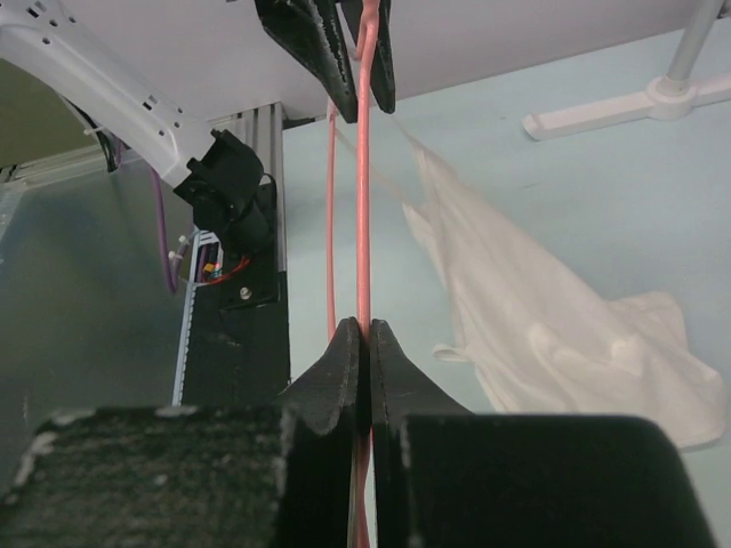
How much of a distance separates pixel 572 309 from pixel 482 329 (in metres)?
0.084

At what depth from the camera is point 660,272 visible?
446 mm

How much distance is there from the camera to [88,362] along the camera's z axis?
0.520 metres

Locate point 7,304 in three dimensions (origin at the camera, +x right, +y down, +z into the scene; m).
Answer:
(-0.498, 0.038, 0.606)

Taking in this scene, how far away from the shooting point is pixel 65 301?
0.585 m

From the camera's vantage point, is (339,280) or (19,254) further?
(19,254)

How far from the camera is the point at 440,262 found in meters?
0.504

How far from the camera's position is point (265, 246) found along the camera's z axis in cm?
56.1

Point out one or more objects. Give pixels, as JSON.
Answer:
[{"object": "hanger", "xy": [363, 171]}]

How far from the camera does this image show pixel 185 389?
0.472 m

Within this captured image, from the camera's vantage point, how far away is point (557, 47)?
2.448 feet

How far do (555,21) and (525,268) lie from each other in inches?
19.80

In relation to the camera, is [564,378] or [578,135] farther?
[578,135]

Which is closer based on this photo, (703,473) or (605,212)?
(703,473)

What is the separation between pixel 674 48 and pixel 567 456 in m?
0.824

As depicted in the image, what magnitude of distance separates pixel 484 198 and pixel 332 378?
1.610 ft

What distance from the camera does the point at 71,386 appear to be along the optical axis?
19.86 inches

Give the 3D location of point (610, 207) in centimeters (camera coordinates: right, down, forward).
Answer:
(27.3, -7.9, 50.4)
